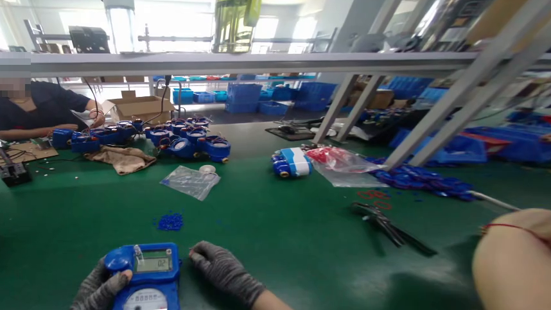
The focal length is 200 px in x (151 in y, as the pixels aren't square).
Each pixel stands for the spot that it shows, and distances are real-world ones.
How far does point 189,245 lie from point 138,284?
188mm

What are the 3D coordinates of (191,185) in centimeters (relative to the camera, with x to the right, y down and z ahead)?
(-24.4, 12.7, 58.9)

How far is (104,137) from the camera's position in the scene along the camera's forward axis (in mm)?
667

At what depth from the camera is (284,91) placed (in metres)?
6.503

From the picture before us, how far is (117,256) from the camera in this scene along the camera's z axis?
22.4 cm

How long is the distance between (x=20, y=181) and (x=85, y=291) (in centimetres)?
62.9

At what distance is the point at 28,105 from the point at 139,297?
49.97 inches

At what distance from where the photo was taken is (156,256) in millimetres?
269

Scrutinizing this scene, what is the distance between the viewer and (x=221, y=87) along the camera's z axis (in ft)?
17.284

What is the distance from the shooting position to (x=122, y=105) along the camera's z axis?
7.226 feet

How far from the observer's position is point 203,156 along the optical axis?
780 millimetres

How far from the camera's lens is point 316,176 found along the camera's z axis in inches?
35.22

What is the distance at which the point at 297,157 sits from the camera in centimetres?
81.9

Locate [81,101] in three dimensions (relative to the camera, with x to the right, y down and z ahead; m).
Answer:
(-1.053, -0.436, 0.831)

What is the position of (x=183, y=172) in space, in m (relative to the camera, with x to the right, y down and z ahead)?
(-0.293, 0.080, 0.634)

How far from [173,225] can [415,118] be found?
1.309 metres
